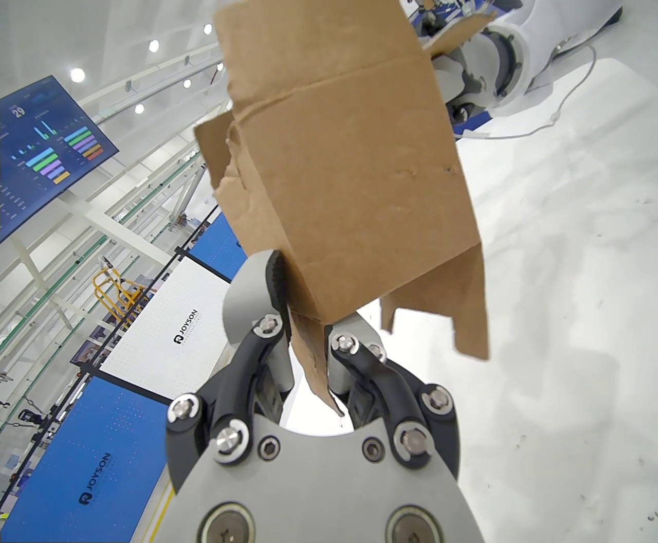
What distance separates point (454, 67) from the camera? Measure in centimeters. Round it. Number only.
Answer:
17
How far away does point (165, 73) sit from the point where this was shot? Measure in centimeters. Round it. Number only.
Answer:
435
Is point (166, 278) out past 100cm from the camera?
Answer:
Yes.
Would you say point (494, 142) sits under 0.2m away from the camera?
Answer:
No.
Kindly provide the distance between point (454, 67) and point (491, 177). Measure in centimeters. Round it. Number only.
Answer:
30
